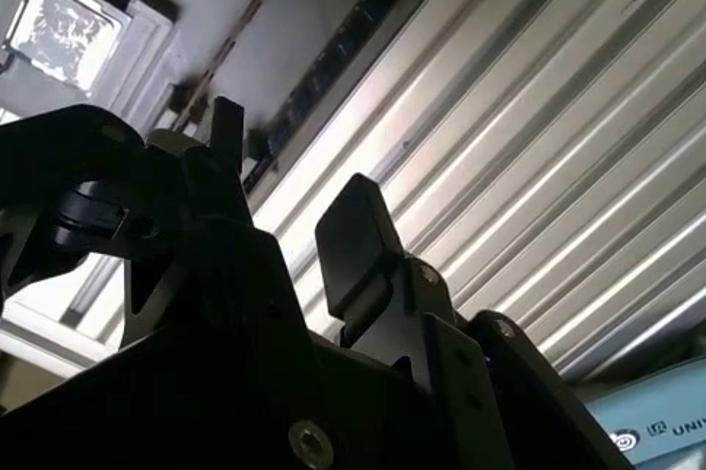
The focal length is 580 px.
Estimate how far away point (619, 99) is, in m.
0.245
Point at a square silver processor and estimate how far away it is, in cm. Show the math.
Pixel: (67, 31)
Edge pixels: (21, 5), (110, 55)
Size in the image = √((110 − 21)² + (55 − 5)²) = 102 px
True size ≈ 3.5 cm
Distance from the camera = focal length × true size / size in the image = 580 × 3.5 / 102 = 19.9 cm
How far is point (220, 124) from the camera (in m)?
0.130
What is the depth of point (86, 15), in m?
0.208
